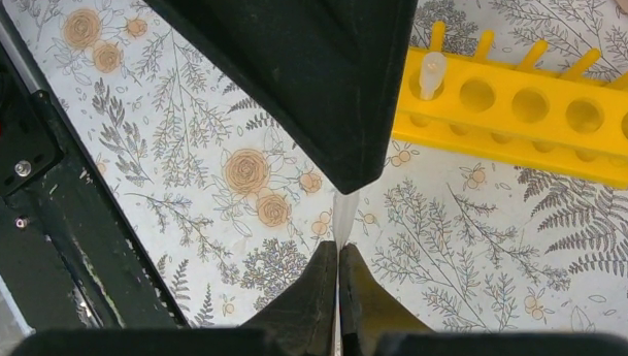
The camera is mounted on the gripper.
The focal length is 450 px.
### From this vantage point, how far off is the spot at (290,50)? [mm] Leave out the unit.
96

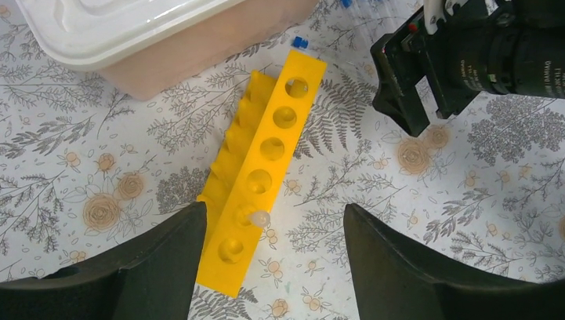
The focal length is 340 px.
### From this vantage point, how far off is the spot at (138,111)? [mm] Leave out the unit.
391

